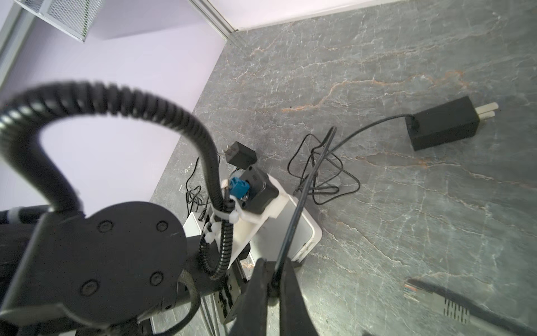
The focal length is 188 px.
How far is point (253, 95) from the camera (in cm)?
44.2
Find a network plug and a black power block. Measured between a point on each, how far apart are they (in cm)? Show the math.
Network plug: pixel (412, 288), depth ≈ 17.4 cm
Black power block: pixel (444, 128), depth ≈ 17.8 cm
Difference across the image ≈ 14.3 cm
Depth difference = 17.8 − 17.4 = 0.4 cm
Straight-line distance = √(difference across the image² + depth difference²) = √(14.3² + 0.4²) = 14.3 cm
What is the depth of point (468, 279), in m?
0.158
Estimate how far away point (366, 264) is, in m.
0.206
